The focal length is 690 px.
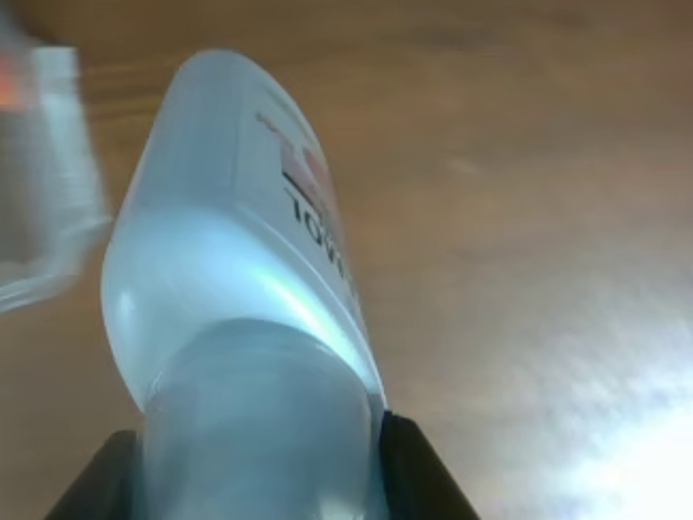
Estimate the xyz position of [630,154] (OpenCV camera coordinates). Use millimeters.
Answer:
(137, -53, 367)

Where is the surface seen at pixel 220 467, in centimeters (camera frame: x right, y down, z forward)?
(-1.5, 2.4, 8.2)

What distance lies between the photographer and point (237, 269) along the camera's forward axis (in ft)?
0.308

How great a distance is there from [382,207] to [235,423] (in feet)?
0.932

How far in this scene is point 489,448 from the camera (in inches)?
15.29

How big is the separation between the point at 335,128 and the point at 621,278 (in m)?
0.162

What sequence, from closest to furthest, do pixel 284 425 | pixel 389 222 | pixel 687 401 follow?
pixel 284 425
pixel 389 222
pixel 687 401

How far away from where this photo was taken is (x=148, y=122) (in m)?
0.348

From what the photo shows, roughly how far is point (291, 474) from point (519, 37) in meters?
0.316

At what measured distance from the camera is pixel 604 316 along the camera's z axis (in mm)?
380

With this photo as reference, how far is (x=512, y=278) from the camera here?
37.4 cm

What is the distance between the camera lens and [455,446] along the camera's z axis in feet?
1.270

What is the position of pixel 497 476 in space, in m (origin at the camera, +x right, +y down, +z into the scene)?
(0.077, 0.113, 0.391)

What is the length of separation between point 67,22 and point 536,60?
9.43 inches

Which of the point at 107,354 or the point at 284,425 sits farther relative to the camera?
the point at 107,354

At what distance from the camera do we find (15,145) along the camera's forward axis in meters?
0.346

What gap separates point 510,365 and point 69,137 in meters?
0.260

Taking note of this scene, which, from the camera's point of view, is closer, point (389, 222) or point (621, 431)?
point (389, 222)

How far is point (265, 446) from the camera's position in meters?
0.083

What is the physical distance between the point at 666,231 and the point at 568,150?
63 millimetres

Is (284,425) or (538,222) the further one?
(538,222)

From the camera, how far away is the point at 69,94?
0.342m

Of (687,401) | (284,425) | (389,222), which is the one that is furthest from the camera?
(687,401)
